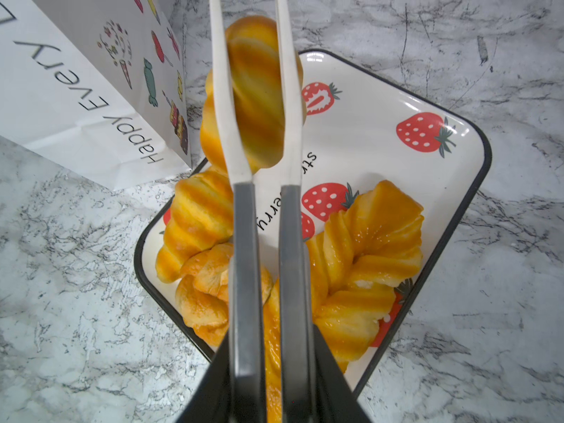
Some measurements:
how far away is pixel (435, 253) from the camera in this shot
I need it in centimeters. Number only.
23.6
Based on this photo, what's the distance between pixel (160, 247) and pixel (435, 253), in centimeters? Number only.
29.4
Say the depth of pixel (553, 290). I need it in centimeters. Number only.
23.1
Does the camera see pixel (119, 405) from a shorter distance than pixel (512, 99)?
Yes
